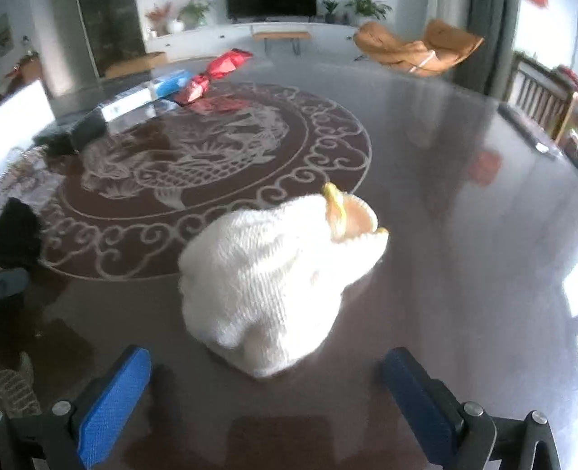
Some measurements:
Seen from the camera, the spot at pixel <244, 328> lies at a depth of 9.0 centimeters.
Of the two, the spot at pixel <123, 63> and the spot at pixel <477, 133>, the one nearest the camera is the spot at pixel <477, 133>.
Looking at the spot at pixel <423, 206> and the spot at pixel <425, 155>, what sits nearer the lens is the spot at pixel <423, 206>.
